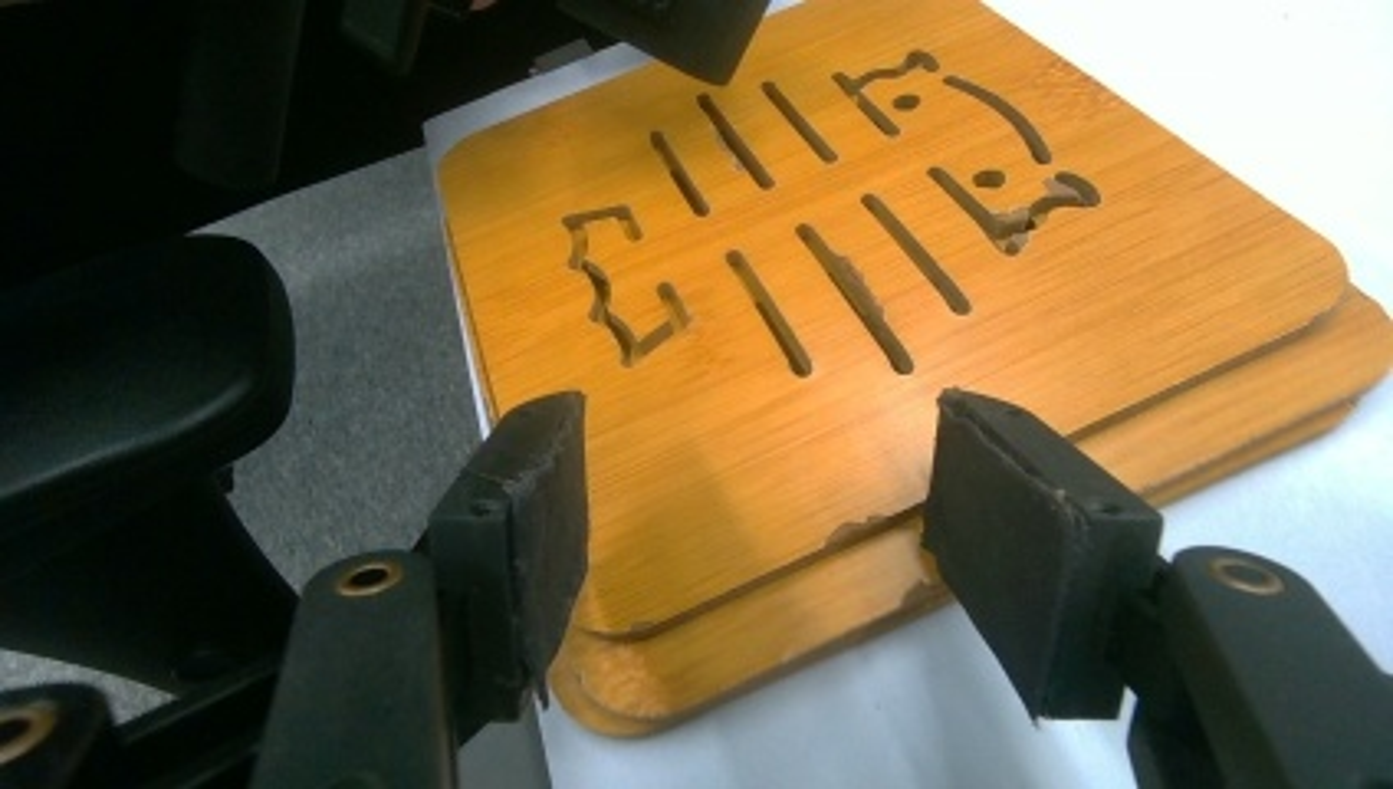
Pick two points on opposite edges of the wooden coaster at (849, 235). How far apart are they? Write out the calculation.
Actual size ≈ 14.0 cm
Opposite edges: (493, 412), (1167, 135)
Apparent size = √((1167 − 493)² + (412 − 135)²) = 729 px
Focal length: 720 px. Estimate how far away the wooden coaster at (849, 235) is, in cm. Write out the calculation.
Distance = focal length × actual size ÷ apparent size = 720 × 14.0 ÷ 729 = 13.8 cm
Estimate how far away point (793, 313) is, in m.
0.13
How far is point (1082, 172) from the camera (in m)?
0.14
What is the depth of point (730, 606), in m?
0.11
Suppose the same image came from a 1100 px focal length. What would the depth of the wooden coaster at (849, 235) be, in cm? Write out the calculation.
Distance = focal length × actual size ÷ apparent size = 1100 × 14.0 ÷ 729 = 21.1 cm
